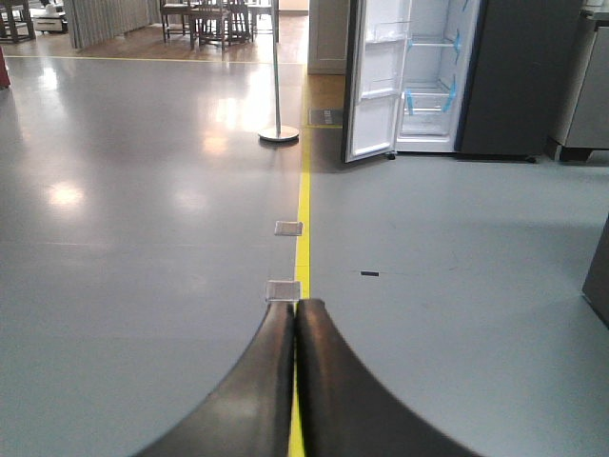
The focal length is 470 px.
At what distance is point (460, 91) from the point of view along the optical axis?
265.3cm

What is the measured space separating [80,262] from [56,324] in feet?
1.155

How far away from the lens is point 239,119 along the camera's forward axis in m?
3.472

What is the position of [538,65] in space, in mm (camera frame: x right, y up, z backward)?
(1291, 754, -2487)

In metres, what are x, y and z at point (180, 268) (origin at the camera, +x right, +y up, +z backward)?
(-0.411, -0.222, -1.729)

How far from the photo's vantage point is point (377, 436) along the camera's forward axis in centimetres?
6.3

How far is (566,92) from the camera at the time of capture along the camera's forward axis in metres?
2.658

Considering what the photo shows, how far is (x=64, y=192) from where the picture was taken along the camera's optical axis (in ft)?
7.603

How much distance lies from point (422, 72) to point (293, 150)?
0.990 metres

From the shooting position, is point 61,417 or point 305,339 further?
point 61,417

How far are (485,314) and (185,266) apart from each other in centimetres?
105.2

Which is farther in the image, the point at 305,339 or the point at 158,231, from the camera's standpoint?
the point at 158,231

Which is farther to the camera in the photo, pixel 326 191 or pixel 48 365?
pixel 326 191

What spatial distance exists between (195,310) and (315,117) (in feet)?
7.567

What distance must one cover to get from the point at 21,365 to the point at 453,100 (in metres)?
2.420

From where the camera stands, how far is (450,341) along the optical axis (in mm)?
1404

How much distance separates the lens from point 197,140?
3.034 metres

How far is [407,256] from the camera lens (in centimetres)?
181.0

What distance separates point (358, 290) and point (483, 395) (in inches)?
20.28

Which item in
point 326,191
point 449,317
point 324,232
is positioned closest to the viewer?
point 449,317

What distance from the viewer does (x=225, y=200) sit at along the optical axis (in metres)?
2.250

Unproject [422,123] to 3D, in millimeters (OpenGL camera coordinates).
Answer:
(768, 505, -2792)

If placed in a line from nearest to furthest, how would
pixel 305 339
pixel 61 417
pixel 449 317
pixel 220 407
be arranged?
1. pixel 220 407
2. pixel 305 339
3. pixel 61 417
4. pixel 449 317
